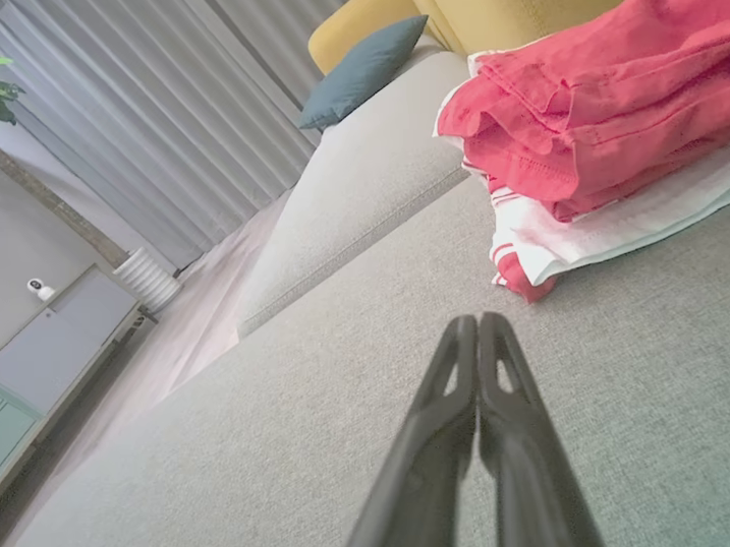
Input: Hey, which is nearer the camera, the spot at pixel (122, 242) or the spot at pixel (72, 511)?
Output: The spot at pixel (72, 511)
Input: What is the distance between the camera and the spot at pixel (362, 171)?
Output: About 82.7 centimetres
Input: What's the 3D distance the spot at pixel (72, 511) to the spot at pixel (713, 198)?
Output: About 58.4 centimetres
Input: the spot at pixel (551, 4) further from lens than the spot at pixel (713, 198)
(yes/no)
Output: Yes
Input: Please determine whether the spot at pixel (636, 94) is closer to the camera than the spot at pixel (516, 116). (yes/no)
Output: Yes
